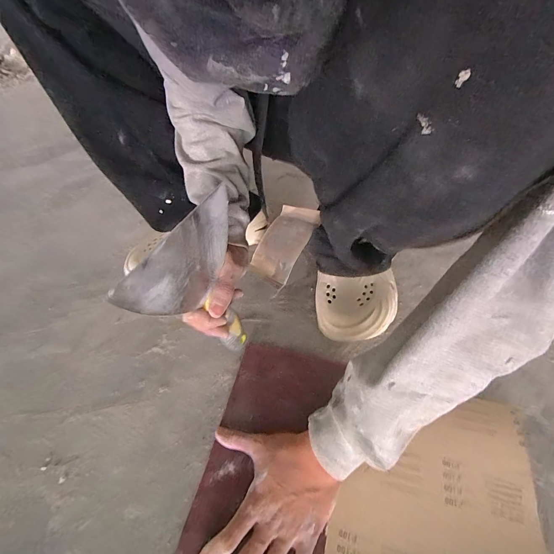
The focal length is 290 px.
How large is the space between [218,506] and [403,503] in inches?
7.52

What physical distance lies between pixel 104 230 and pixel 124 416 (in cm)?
38.3

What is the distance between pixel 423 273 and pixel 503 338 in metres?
0.312

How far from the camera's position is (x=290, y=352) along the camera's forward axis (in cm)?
41.8

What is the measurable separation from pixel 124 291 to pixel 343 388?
0.205 metres

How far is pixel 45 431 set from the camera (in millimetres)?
358

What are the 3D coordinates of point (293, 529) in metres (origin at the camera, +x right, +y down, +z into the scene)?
(0.016, 0.238, 0.278)

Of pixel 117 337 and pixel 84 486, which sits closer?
pixel 84 486

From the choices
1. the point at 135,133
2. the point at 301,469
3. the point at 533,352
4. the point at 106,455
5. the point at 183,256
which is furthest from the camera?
the point at 135,133

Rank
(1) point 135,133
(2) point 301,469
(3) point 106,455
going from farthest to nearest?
1. (1) point 135,133
2. (3) point 106,455
3. (2) point 301,469

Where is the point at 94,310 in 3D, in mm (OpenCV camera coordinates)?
(-286, 52, 461)

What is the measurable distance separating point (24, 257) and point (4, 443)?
0.340 m

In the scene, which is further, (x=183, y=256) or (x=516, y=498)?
(x=516, y=498)

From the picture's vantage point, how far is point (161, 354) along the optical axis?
0.418m

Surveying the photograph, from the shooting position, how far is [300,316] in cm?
45.3

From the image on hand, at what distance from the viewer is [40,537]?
29.5 cm

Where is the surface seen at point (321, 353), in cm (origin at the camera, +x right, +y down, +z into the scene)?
(6.2, 10.7, 41.2)

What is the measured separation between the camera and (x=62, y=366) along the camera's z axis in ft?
1.349

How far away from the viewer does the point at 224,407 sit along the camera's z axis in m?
0.368

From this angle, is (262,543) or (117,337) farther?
(117,337)

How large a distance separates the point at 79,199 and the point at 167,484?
61.8cm

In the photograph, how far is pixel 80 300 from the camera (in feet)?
1.584

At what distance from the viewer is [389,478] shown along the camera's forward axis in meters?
0.318
